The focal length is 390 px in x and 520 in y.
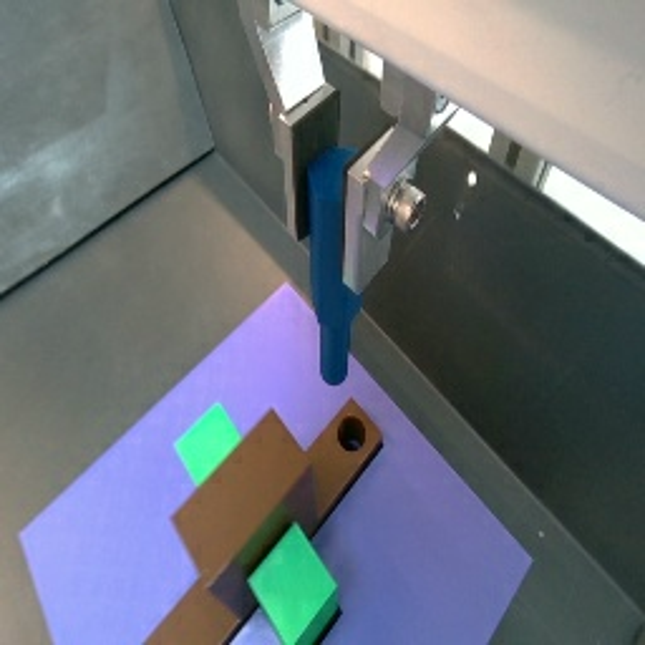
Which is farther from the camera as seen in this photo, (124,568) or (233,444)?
(124,568)

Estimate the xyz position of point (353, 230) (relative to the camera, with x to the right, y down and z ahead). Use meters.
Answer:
(0.012, -0.022, 0.127)

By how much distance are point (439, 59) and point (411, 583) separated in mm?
224

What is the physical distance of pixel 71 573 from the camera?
241 millimetres

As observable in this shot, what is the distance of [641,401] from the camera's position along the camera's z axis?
23.0 cm

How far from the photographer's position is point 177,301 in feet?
1.320

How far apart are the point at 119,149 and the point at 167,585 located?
378 millimetres

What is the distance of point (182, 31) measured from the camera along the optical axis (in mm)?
480

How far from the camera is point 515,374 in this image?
0.288 metres

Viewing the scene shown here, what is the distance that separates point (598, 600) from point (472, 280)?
187mm

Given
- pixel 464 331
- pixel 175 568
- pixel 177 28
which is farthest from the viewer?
pixel 177 28

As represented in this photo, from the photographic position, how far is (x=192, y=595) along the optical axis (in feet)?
0.736

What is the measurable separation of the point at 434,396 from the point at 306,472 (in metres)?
0.191

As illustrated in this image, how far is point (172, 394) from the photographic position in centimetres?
29.4

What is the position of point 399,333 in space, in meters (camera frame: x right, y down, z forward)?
(0.077, 0.008, 0.362)

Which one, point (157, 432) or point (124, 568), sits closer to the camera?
point (124, 568)

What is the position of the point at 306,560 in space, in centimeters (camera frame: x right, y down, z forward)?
(-0.4, 8.6, 18.9)

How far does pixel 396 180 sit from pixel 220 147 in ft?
1.416

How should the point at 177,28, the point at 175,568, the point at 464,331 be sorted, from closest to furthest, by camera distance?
the point at 175,568, the point at 464,331, the point at 177,28

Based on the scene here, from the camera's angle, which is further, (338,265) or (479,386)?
(479,386)

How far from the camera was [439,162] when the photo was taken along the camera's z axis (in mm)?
285

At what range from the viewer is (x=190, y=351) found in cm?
37.5

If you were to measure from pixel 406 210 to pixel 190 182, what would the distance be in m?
0.424
